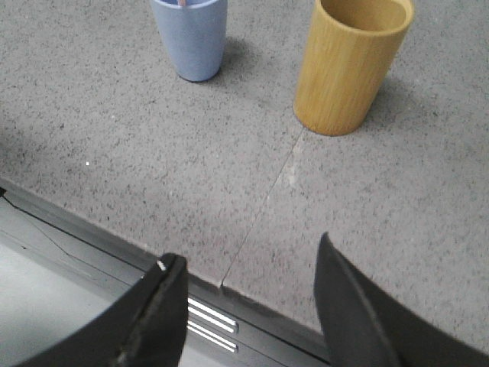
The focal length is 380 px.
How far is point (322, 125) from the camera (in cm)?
38.8
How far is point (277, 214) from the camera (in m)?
0.353
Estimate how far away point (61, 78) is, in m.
0.440
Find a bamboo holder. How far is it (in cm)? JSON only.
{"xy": [355, 34], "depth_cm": 29.1}
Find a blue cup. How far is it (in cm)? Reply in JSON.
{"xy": [192, 28], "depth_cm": 36.2}
